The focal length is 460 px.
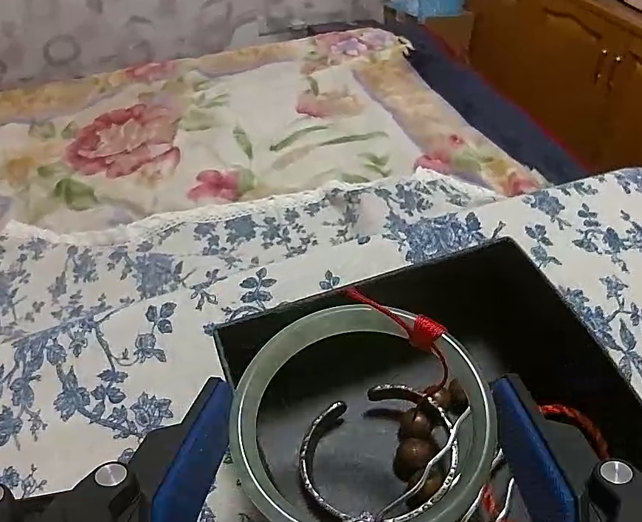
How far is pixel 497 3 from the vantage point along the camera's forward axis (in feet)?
4.707

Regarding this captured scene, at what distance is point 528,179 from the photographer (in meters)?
0.760

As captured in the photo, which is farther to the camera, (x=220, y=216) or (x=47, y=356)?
(x=220, y=216)

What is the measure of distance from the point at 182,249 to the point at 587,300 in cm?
51.3

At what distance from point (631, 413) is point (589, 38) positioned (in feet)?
4.791

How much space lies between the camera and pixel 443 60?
3.639 feet

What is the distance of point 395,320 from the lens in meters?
0.128

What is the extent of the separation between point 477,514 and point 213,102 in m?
0.980

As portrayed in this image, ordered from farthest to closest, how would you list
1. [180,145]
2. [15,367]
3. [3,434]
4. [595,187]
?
[180,145]
[595,187]
[15,367]
[3,434]

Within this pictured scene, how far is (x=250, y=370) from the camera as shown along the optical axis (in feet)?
0.406

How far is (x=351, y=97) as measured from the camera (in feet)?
3.183

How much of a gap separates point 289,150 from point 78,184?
407mm

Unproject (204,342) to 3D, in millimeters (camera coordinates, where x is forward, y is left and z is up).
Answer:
(215, 57, -40)

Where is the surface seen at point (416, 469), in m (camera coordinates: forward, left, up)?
(0.158, -0.035, -0.079)

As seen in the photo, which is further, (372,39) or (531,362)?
(372,39)

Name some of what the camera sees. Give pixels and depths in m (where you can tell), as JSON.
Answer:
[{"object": "pale green jade bangle", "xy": [360, 427]}, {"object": "silver open cuff bracelet", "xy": [322, 444]}, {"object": "open black rectangular jewelry box", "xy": [521, 281], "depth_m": 0.179}, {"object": "red cord knot", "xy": [429, 331]}]

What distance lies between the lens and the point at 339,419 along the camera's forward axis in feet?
0.613

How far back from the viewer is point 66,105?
3.167 ft
